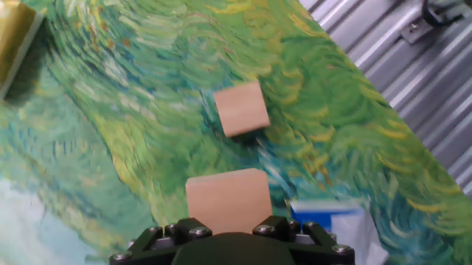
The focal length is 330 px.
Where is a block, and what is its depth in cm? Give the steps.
Pixel: (243, 114)
Edges: (235, 87), (248, 131)
Size in pixels = √((248 − 235)² + (131 − 87)²) = 46 px
Physical size ≈ 6.1 cm
Depth = focal length × physical size / size in pixels = 330 × 6.1 / 46 = 43.8 cm
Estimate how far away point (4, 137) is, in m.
0.488
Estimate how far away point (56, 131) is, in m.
0.491
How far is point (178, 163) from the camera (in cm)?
50.2
